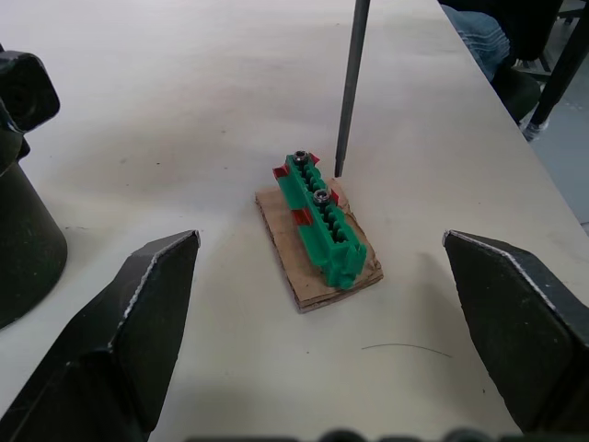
depth of the surface at (212, 424)
In metres, please. Tell me briefly.
Depth: 0.076 meters.
Who is nearer to the camera, the surface at (453, 269) or the surface at (179, 425)? Tell me briefly.
Going with the surface at (179, 425).
Say the depth of the surface at (329, 217). In metres, please. Tell me briefly.
0.101 meters.
The surface at (508, 135) and the surface at (95, 199): distance in metres? Tell me briefly.
Looks like 0.168 meters.
Not the pixel distance, the real one: how far is the surface at (212, 424) from the surface at (453, 269) in metres? Answer in a sentence.
I get 0.070 meters.
The surface at (549, 387) vs the surface at (508, 135), which is nearer the lens? Answer in a sentence.
That's the surface at (549, 387).
